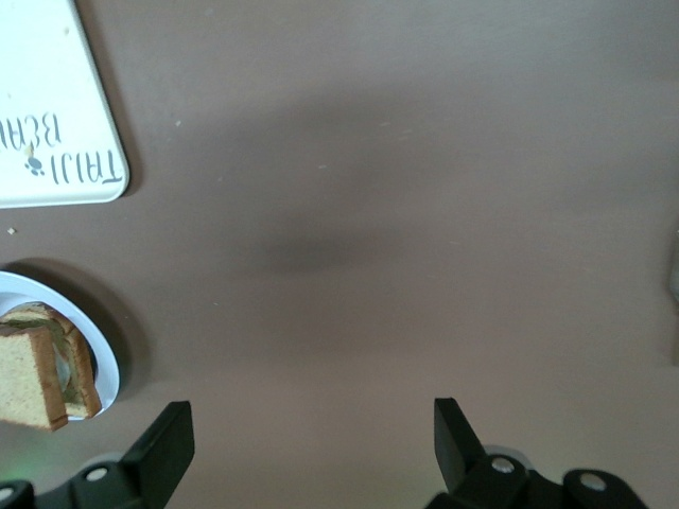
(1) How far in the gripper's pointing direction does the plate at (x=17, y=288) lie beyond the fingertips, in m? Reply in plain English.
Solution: Projected onto the approach axis, the distance from the fingertips to the plate at (x=17, y=288) comes to 0.280 metres.
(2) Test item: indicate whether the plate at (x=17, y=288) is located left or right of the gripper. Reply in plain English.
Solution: Compared with the jaws, the plate at (x=17, y=288) is off to the left.
